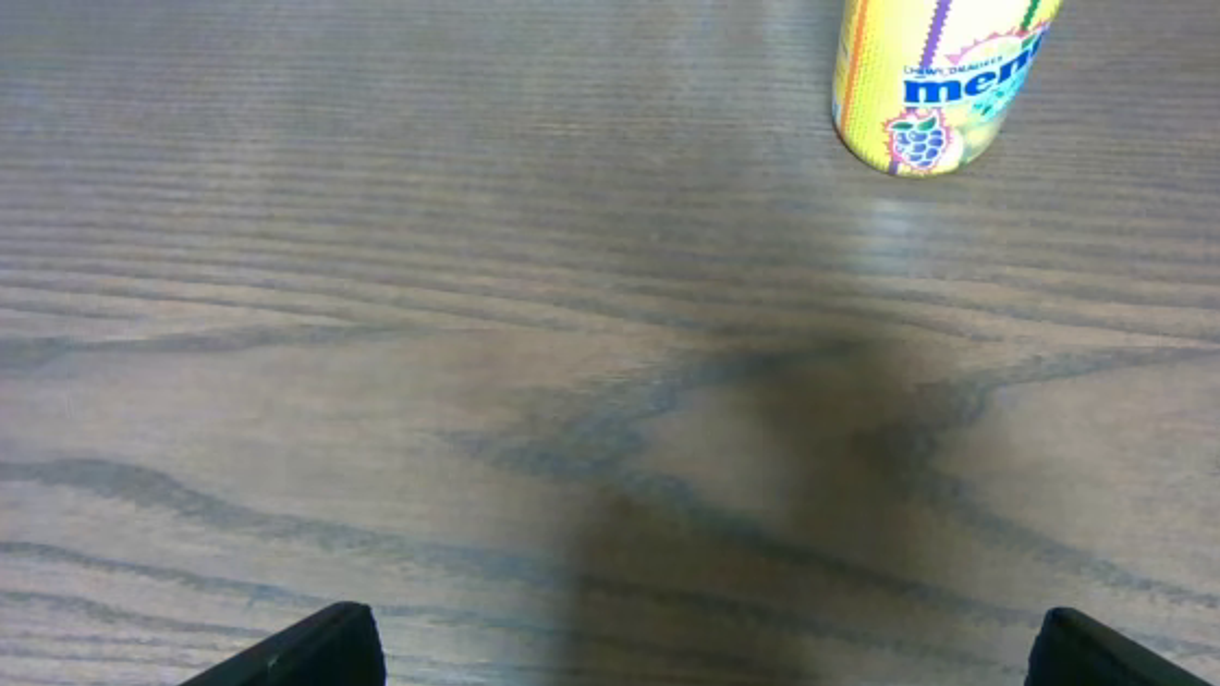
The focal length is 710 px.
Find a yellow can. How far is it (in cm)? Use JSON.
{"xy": [937, 55], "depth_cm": 18.6}
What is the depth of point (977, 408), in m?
0.205
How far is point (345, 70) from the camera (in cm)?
26.4
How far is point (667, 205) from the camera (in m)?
0.235
